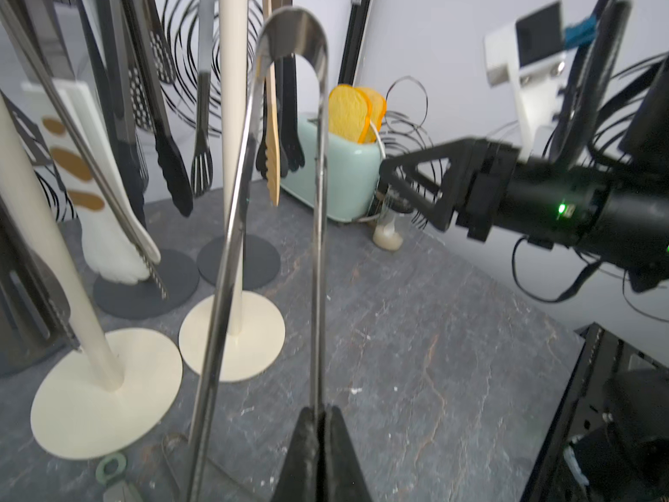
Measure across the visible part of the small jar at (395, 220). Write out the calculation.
Actual span ≈ 6.4 cm
Edges: (379, 216), (409, 225)
Span in pixels = sqrt((409 - 379)^2 + (225 - 216)^2) = 31 px
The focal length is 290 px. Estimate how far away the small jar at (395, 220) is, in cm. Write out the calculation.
Distance = focal length * actual span / span in pixels = 290 * 6.4 / 31 = 59.9 cm
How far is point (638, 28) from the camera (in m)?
0.407
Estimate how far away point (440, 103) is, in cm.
63.6
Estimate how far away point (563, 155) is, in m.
0.184
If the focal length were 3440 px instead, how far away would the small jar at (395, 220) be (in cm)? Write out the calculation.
Distance = focal length * actual span / span in pixels = 3440 * 6.4 / 31 = 710.2 cm
